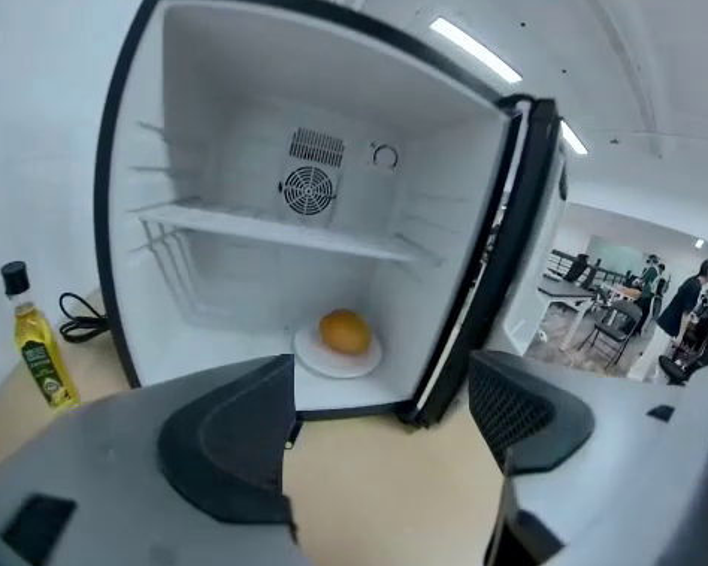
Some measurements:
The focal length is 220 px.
### how far away is the single shelf located at (275, 230) from the camera in this shot
0.234m.

### Depth reading at point (341, 157)?
0.329m.

### Point (459, 274) is how far from the camera?
0.243m.

